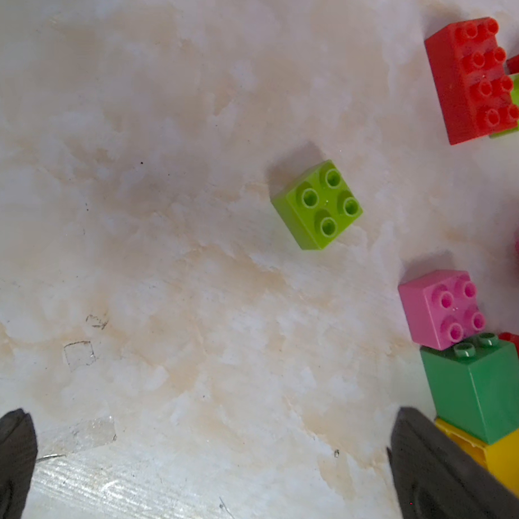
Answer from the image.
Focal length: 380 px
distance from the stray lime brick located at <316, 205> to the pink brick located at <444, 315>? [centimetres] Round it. Roughly 9 centimetres in a straight line.
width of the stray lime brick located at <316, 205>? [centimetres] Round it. Approximately 3 centimetres.
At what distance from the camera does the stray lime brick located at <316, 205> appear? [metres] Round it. 0.18 metres from the camera.
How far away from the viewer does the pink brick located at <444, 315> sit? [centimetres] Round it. It's roughly 20 centimetres from the lens.
